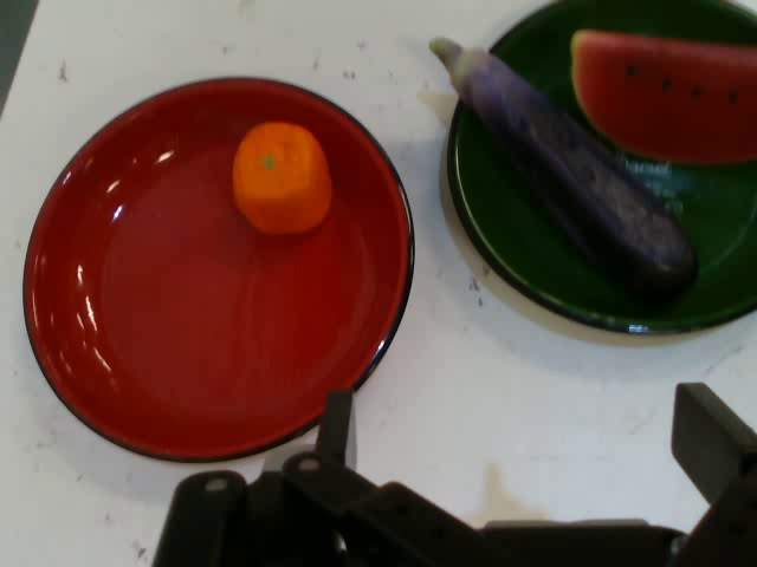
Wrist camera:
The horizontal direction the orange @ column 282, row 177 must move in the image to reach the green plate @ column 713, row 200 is right.
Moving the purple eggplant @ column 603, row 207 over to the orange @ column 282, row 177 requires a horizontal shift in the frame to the left.
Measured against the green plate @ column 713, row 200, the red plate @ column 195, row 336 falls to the left in the image.
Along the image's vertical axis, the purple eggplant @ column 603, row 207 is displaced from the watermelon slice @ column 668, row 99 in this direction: down.
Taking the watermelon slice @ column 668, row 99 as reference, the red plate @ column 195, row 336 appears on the left side in the photo.
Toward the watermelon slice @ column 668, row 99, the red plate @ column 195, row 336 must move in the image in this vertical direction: up.
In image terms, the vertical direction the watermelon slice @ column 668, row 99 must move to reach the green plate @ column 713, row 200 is down.
